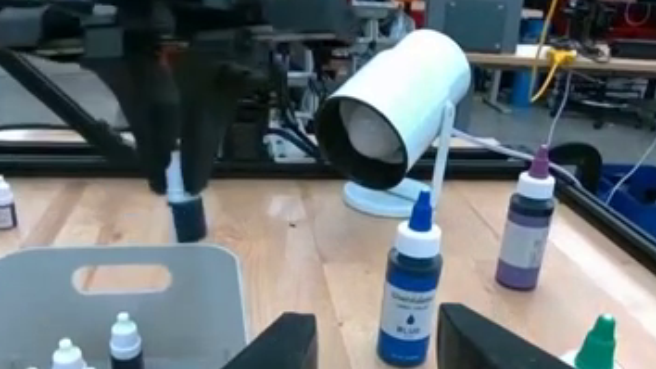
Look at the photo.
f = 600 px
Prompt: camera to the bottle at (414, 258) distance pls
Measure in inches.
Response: Its depth is about 13.9 in.

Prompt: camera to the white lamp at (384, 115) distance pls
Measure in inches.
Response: Its depth is about 20.0 in.

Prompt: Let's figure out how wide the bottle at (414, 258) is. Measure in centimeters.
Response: Somewhere near 3.2 cm.

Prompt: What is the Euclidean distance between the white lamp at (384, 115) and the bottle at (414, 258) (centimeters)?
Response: Looks like 19.2 cm.

